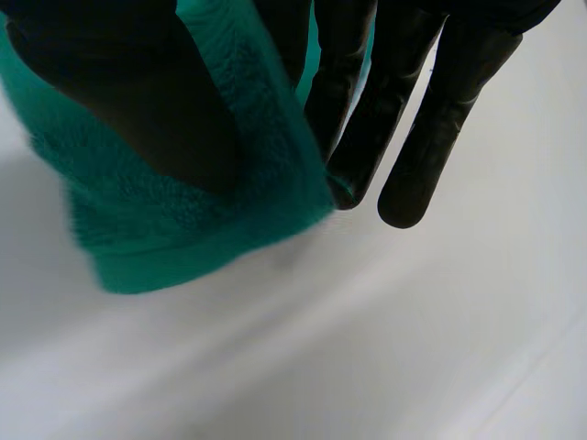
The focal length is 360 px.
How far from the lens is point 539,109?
15.33 inches

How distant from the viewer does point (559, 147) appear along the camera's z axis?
40.0 cm

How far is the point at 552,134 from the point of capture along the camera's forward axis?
1.301 feet

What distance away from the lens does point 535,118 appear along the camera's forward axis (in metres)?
0.384
